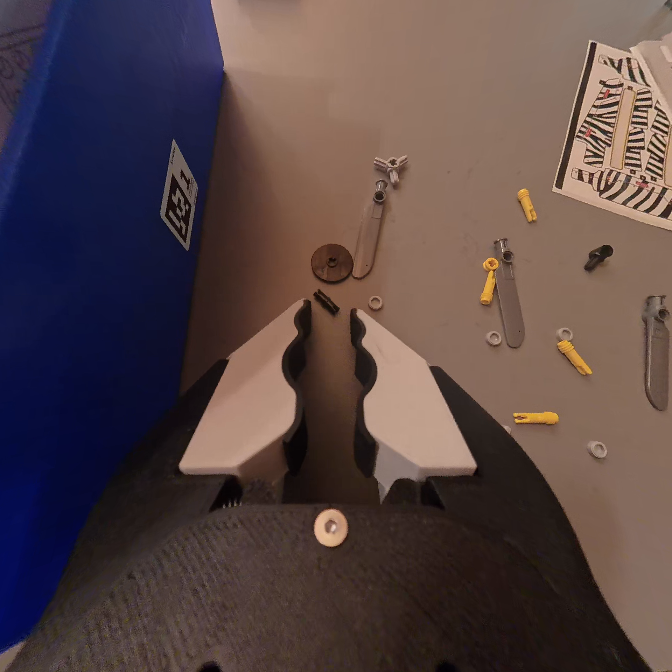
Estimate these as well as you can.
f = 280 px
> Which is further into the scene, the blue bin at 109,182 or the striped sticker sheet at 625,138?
Of the pair the blue bin at 109,182 and the striped sticker sheet at 625,138, the one farther out is the striped sticker sheet.
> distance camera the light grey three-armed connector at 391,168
The range from the camera to the light grey three-armed connector at 391,168 is 172 mm.
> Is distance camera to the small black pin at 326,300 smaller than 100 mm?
No
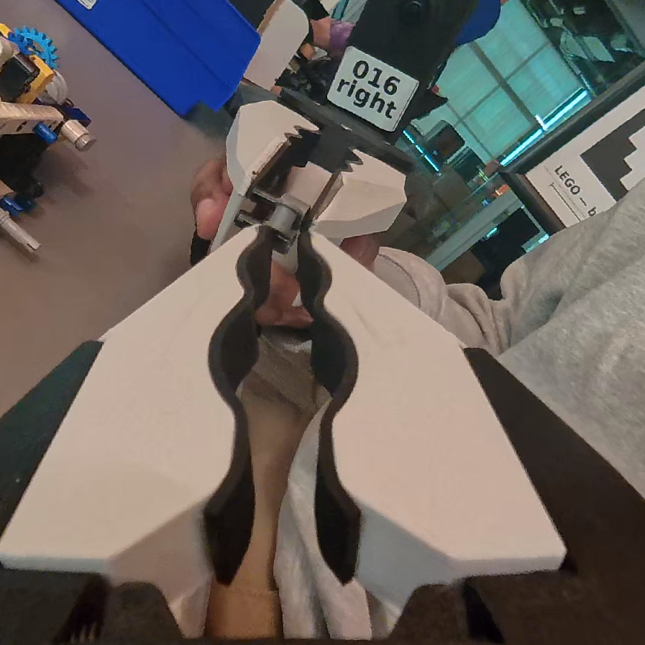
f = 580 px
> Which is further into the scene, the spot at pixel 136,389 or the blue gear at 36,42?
Of the pair the spot at pixel 136,389 and the blue gear at 36,42, the one farther out is the blue gear at 36,42.
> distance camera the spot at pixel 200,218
The range from the camera to the spot at pixel 200,218 is 228 mm.
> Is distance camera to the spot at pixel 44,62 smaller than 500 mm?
Yes
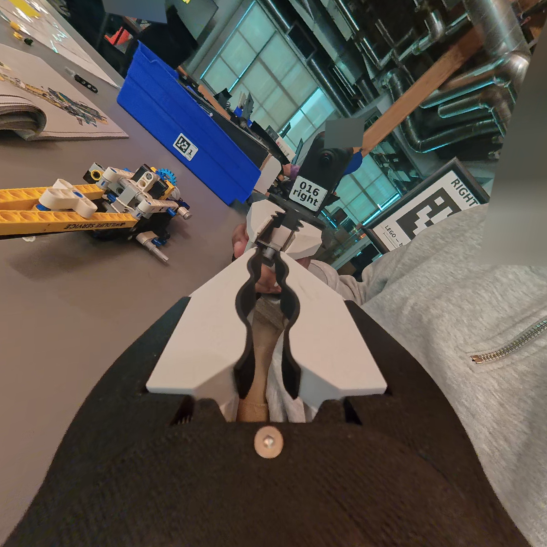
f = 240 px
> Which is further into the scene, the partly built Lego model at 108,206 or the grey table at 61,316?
Of the pair the partly built Lego model at 108,206 and the grey table at 61,316, the one farther out is the partly built Lego model.
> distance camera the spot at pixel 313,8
The range from the camera to the spot at pixel 313,8 is 4028 mm.
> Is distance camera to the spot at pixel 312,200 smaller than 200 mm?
No
